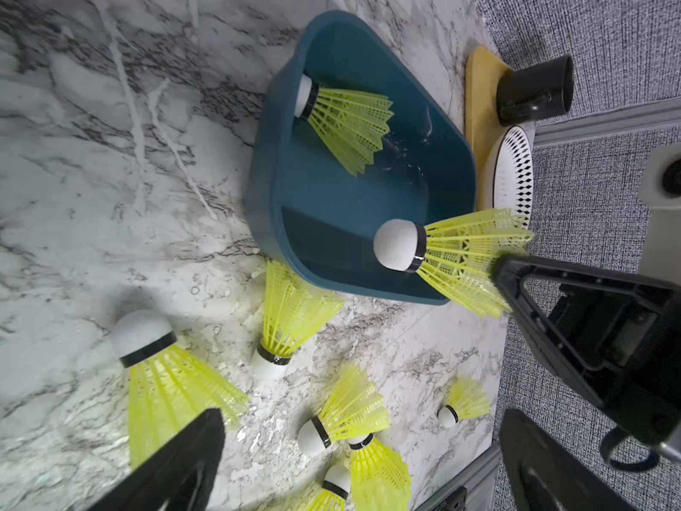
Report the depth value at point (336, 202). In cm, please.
approx. 25.9 centimeters
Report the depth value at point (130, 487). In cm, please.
approx. 6.4 centimeters
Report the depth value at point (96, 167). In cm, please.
approx. 15.5 centimeters
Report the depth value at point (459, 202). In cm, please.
approx. 31.8 centimeters
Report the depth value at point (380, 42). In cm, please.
approx. 19.4 centimeters
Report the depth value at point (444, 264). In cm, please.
approx. 15.8 centimeters
